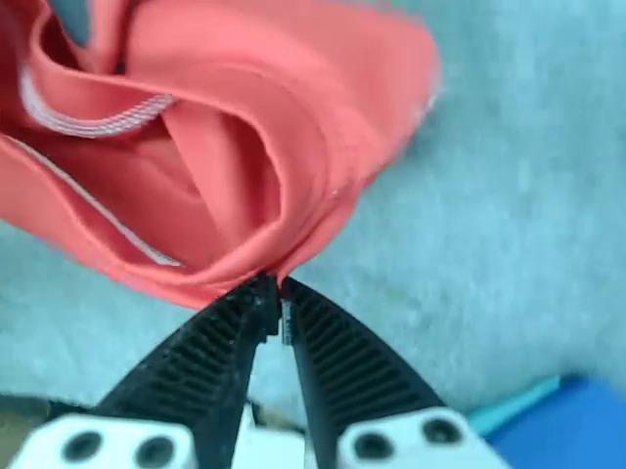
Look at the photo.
Tell me the distance between the surface at 261,295 and the surface at 156,323. Report lengths in cm. Number only.
15.1
dist the surface at 529,128 to the surface at 489,329 (cm)? Number only.
11.0
Tell me how far it is between the surface at 578,285 and the surface at 86,343. Report lengths in cm. Number only.
26.8
How far does the camera sit from the surface at 611,89 (cm)? Number only.
17.5
